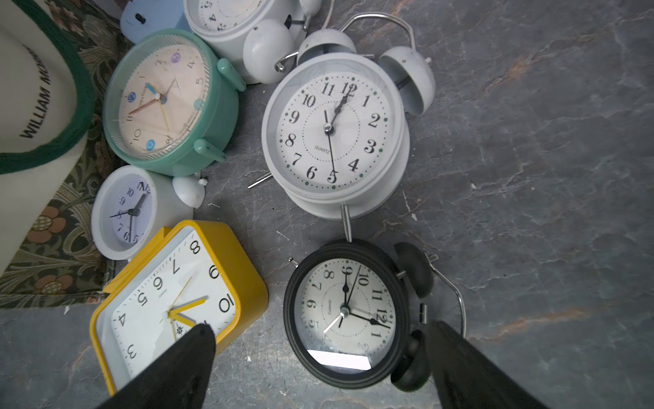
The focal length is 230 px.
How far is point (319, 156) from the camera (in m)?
0.168
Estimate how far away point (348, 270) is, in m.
0.153
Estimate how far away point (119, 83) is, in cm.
22.5
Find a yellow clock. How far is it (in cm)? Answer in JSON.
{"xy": [191, 280], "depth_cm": 20.0}
